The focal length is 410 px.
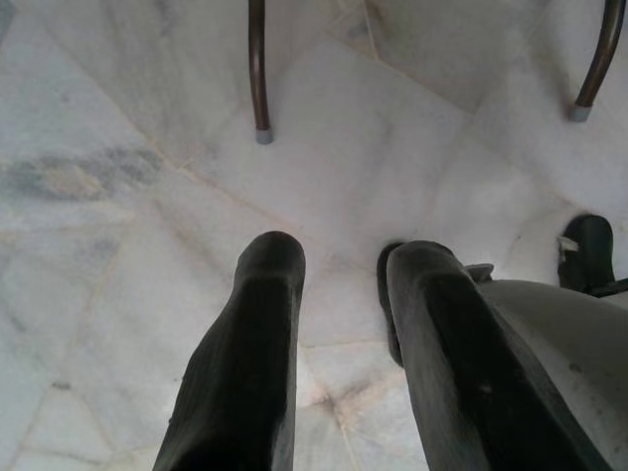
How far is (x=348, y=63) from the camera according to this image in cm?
59.7

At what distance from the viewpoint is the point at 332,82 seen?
23.62 inches

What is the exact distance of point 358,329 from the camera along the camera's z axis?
62.2cm

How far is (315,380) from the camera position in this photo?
633 millimetres

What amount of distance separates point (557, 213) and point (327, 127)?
0.363m

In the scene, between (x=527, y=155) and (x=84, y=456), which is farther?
(x=84, y=456)

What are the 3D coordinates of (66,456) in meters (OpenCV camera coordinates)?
(-0.421, 0.376, 0.688)

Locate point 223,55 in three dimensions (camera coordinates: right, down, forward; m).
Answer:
(-0.138, -0.273, 0.610)

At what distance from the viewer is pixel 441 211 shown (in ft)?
1.971

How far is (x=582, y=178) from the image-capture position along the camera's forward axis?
0.583m

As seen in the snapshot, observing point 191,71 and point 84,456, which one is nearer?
point 191,71

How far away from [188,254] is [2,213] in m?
0.319

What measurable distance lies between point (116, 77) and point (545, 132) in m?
0.653

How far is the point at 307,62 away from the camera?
0.601m

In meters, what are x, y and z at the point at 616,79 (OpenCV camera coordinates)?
(0.431, -0.222, 0.569)

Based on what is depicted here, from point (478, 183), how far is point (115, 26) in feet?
1.978

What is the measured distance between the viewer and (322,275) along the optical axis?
0.622 meters

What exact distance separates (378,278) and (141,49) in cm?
50.6

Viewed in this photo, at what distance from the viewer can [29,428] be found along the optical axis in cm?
68.9

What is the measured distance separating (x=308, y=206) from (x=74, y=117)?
1.307 feet

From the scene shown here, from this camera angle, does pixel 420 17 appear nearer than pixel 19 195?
Yes
